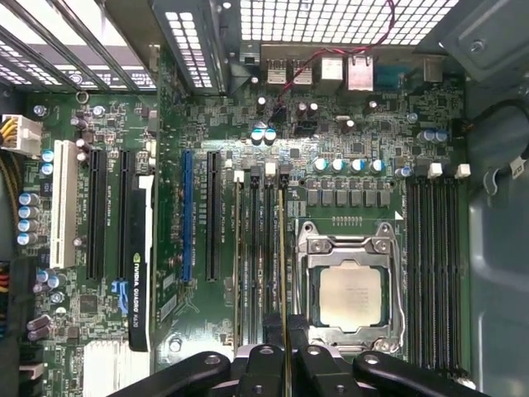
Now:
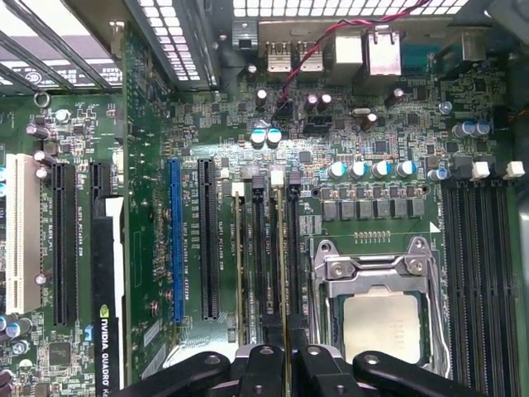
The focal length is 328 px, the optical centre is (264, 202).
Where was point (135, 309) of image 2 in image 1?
[159, 260]
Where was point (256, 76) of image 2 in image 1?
[258, 85]
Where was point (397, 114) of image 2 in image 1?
[372, 121]
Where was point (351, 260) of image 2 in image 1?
[328, 239]
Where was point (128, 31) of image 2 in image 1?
[163, 52]
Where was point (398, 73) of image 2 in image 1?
[371, 89]
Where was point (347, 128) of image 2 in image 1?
[330, 131]
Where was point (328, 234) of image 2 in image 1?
[311, 217]
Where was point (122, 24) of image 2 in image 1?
[158, 46]
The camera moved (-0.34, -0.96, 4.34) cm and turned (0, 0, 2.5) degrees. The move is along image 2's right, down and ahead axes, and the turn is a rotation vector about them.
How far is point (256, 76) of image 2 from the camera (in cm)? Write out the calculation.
In image 1: (258, 85)
Lens distortion: small
With the camera's turn undone = (258, 85) rotated by (0, 0, -2.5) degrees = (253, 85)
Shift in y = 85 − 76 = 9 px, too small to triangulate
Depth by eye ≈ 19.3 cm
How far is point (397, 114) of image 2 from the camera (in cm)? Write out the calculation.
In image 1: (372, 121)
Lens distortion: small
With the camera's turn undone = (372, 121) rotated by (0, 0, -2.5) degrees = (368, 116)
Shift in x = 368 − 397 = -29 px
Pixels from centre = 368 − 264 = 104 px
Depth = (focal length × move right − pixels from centre × move ahead) ÷ shift = (328 × (-0.34) − 104 × 4.34) ÷ (-29) = (-111.52 − 451.36) ÷ (-29) = -562.88 ÷ (-29) = 19.4 cm
